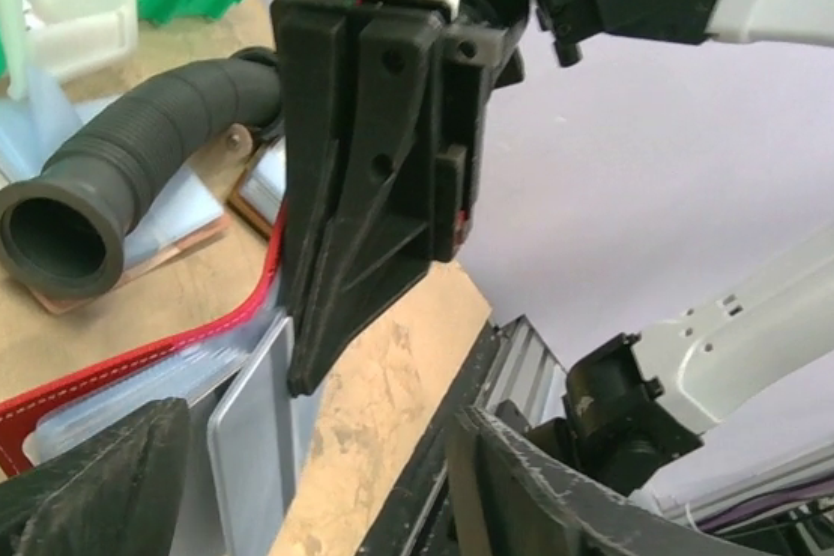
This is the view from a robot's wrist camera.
what depth is the dark cylinder @ (122, 142) at
In inches, please. Tell me briefly.

Close to 11.4 in.

Please report the left/right offset of the dark cylinder @ (122, 142) from the gripper. In inches, please. Tell me briefly.

About 3.7 in left, I think.

